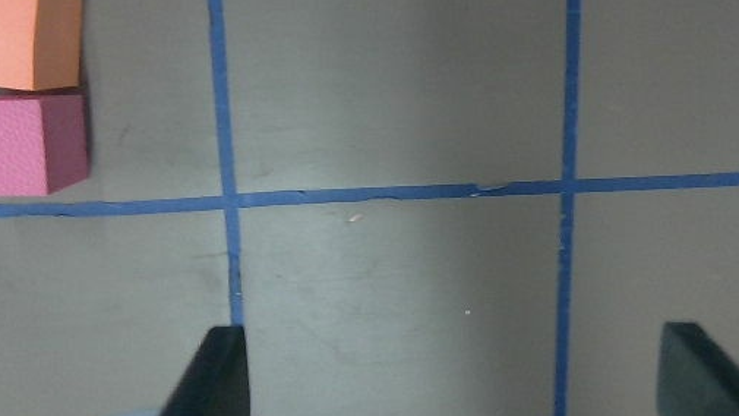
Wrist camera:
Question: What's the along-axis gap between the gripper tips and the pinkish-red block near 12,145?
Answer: 261 mm

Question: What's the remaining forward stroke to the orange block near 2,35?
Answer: 261 mm

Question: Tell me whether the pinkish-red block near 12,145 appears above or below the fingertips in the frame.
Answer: above

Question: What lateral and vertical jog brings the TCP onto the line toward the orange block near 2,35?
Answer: left by 256 mm, up by 67 mm

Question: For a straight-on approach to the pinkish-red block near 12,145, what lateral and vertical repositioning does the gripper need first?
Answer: left by 258 mm, up by 0 mm

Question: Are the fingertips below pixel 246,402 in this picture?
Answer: no

